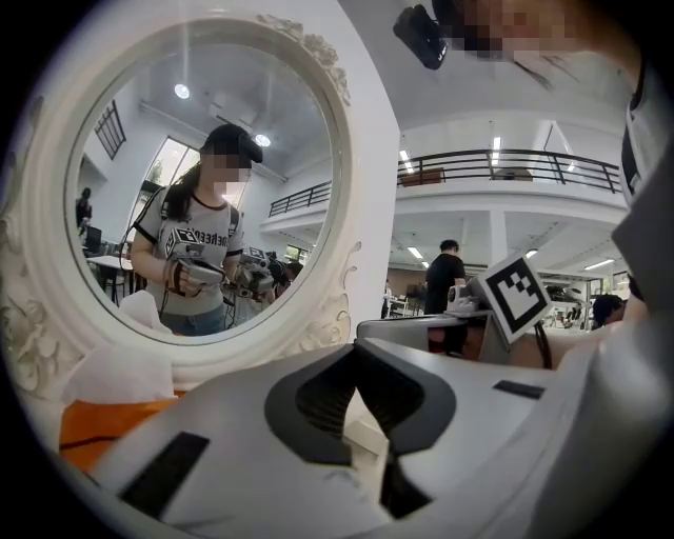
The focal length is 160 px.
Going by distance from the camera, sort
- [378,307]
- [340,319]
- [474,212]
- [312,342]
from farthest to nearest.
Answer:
[474,212] → [378,307] → [340,319] → [312,342]

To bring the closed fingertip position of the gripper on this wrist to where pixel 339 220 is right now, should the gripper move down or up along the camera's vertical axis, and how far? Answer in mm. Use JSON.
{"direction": "up", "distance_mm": 150}

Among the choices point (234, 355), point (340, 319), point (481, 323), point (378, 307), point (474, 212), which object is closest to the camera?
point (481, 323)

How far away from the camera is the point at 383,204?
1.867 ft

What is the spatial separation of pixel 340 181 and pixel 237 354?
0.39 metres

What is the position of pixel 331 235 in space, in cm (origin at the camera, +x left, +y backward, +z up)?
(2.9, -32.6, 6.3)

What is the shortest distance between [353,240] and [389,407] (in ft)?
1.09

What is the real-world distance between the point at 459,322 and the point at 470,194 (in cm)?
276.8

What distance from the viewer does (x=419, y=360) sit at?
69mm

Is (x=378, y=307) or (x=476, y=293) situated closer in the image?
(x=476, y=293)

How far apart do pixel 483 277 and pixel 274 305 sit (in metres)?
0.28

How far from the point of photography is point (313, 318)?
306mm

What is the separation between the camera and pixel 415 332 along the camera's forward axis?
13.0cm

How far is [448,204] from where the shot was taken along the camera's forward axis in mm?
2116

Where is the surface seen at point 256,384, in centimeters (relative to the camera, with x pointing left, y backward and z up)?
(3.8, -5.3, -5.2)

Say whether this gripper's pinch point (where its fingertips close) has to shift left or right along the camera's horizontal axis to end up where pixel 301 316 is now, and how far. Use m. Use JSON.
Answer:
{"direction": "left", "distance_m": 0.086}

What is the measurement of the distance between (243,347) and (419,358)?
22.8cm

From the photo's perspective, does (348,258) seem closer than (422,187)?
Yes

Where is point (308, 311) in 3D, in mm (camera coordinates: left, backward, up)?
(69, -284, -86)

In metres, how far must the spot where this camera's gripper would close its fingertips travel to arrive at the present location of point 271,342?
0.18

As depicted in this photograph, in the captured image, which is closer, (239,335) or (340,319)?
(239,335)

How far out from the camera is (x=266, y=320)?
22.3 cm

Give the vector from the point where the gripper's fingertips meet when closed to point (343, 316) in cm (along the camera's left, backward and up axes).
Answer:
(1.2, -27.2, -7.4)

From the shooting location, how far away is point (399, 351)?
83 millimetres

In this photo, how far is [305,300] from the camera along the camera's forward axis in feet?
0.90

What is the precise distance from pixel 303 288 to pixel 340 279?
0.11 metres

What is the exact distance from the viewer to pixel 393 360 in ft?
0.23
